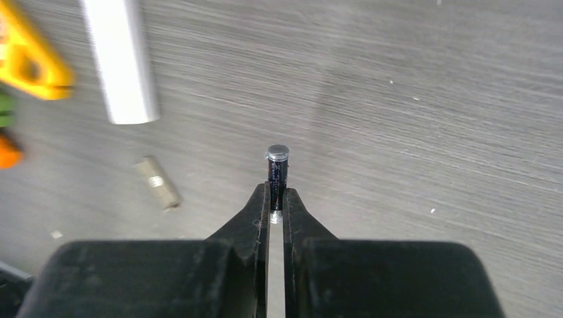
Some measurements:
Q1. How far from the camera would you say point 406,114 is?
A) 21.8 cm
B) 10.9 cm
C) 87.6 cm
D) 43.7 cm
A1. A) 21.8 cm

Q2. Quick one: depth of point 101,201?
A) 33.8 cm
B) 15.5 cm
C) 73.4 cm
D) 159.8 cm
A2. A) 33.8 cm

Q3. Is it the case that point 182,55 is closer to the camera than point 34,175?
A) No
B) Yes
A3. B) Yes

Q4. Determine the distance from point 182,55 to point 406,114.
A) 4.4 cm
B) 19.7 cm
C) 41.7 cm
D) 9.3 cm
A4. B) 19.7 cm

Q5. Can you tell how far point 423,42 is from the camera?
A) 11.1 cm
B) 20.2 cm
A5. B) 20.2 cm

Q6. I need to know: is point 143,91 over 30 cm from the camera?
A) Yes
B) No
A6. B) No

Q7. What's the depth of point 240,163 in this frame?
A) 27.1 cm
B) 38.3 cm
C) 19.1 cm
D) 54.1 cm
A7. A) 27.1 cm

Q8. Compute the norm of the vector from point 143,91 to point 423,42.
A) 6.3 cm
B) 23.2 cm
C) 12.1 cm
A8. B) 23.2 cm

